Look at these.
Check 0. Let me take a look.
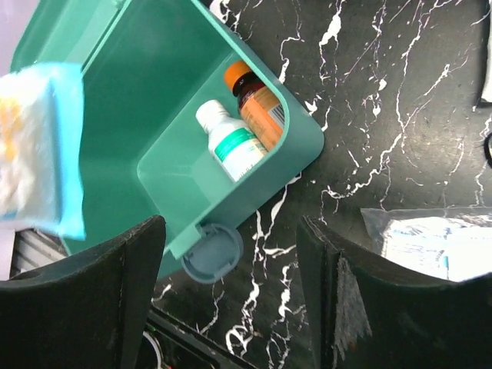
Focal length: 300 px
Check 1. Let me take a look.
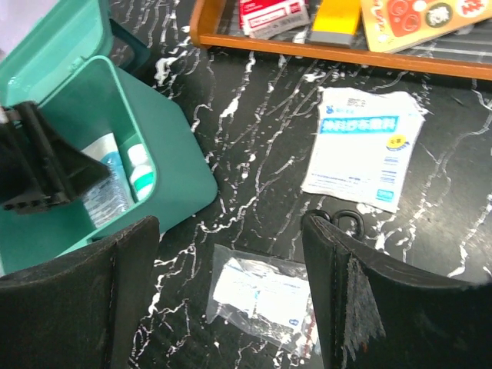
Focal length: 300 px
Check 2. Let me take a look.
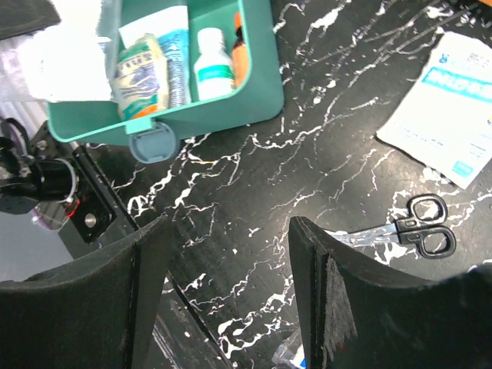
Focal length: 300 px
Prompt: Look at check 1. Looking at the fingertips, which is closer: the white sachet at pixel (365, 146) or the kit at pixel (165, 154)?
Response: The kit

